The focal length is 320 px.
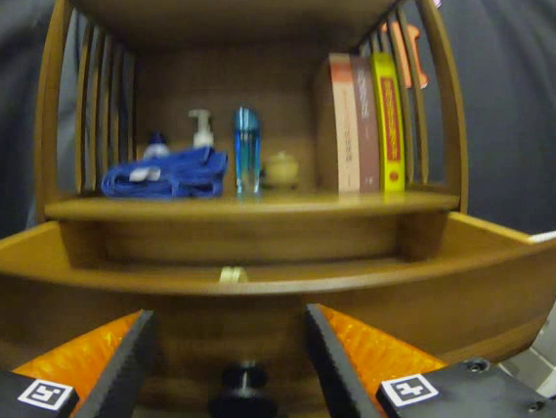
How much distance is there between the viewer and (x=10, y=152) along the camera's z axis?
0.713m

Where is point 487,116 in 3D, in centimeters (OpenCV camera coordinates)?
(86.7, -39.6, 104.3)

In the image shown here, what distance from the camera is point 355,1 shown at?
44.5 centimetres

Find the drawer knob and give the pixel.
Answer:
[244,379]

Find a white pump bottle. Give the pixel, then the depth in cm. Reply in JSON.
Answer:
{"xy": [201, 128], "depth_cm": 66.4}

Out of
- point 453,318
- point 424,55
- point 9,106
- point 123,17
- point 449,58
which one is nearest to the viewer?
point 453,318

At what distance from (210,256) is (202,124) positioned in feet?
1.156

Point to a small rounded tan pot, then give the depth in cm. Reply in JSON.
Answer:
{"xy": [281, 168], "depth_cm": 63.3}

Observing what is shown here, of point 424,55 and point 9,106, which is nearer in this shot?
point 9,106

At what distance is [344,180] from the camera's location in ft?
1.830

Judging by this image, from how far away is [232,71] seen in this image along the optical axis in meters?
0.680

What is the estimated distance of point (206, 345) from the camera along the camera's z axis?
0.154 m

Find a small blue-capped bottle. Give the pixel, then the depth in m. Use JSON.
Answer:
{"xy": [156, 145], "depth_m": 0.650}

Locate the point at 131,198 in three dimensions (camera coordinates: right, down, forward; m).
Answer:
(-0.225, -0.017, 0.458)

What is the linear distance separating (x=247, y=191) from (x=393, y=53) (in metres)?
0.431

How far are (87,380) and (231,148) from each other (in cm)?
66.8

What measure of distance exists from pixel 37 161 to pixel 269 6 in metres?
0.486

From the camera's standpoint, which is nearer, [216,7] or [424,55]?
[216,7]

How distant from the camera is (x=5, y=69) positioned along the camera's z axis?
0.618 m

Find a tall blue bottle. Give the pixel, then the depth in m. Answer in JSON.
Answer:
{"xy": [246, 150], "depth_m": 0.658}

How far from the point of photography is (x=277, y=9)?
481mm

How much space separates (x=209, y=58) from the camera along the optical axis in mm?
671
